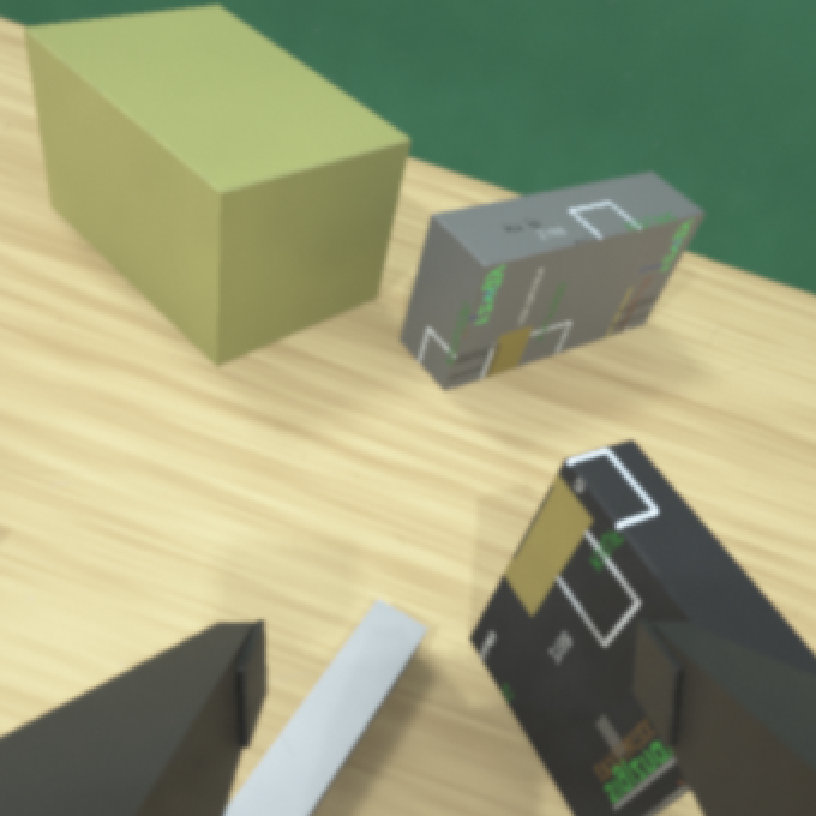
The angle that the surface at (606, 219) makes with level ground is 0°.
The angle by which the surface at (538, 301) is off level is 90°.
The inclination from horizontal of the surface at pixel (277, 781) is 0°.
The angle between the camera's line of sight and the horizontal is 43°.
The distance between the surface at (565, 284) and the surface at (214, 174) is 138 millimeters.
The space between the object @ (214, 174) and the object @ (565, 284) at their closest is 26 millimeters.
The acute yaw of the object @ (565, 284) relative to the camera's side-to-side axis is 34°.
